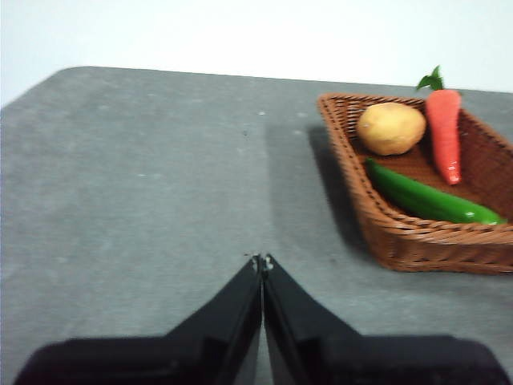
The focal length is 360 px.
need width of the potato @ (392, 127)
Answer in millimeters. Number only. 82
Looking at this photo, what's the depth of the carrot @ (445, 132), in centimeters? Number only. 43
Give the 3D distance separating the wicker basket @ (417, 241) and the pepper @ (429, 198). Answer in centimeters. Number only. 9
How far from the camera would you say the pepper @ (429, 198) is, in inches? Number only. 13
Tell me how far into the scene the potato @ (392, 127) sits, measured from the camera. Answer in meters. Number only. 0.41
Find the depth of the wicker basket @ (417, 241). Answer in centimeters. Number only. 25
